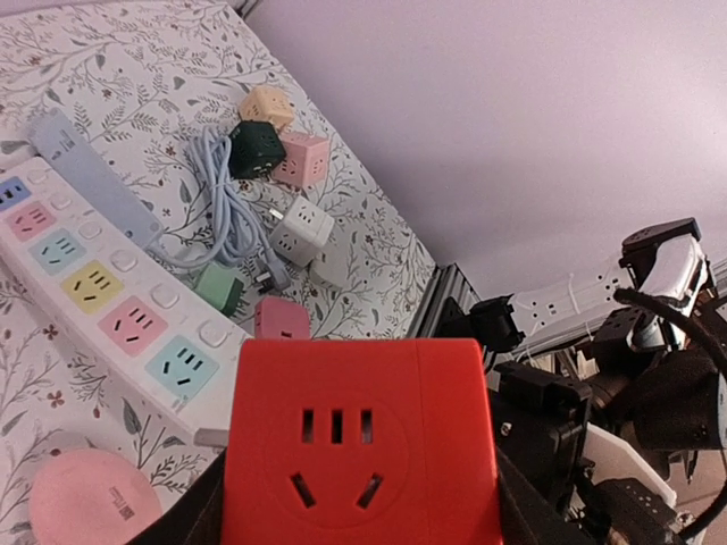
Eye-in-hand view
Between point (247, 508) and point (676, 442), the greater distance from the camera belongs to point (676, 442).
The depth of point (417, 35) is 0.625 meters.
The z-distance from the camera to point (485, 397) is 0.083 meters.
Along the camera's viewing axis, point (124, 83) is 0.387 meters out.
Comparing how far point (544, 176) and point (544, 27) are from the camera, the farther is point (544, 176).
